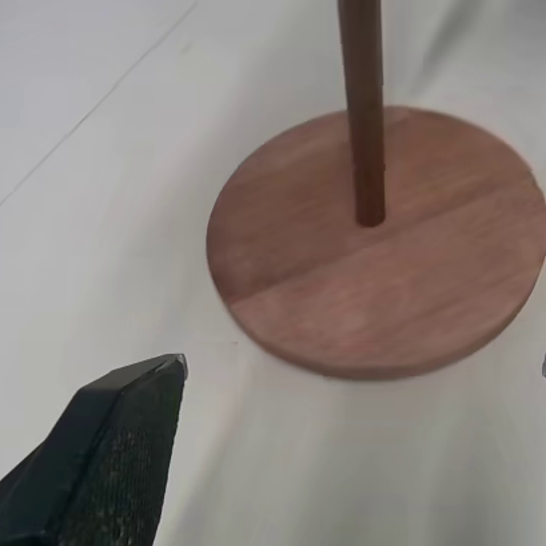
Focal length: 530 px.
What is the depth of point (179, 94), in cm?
31.0
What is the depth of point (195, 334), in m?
0.216
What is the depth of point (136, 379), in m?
0.082
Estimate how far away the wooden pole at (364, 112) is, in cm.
17.7
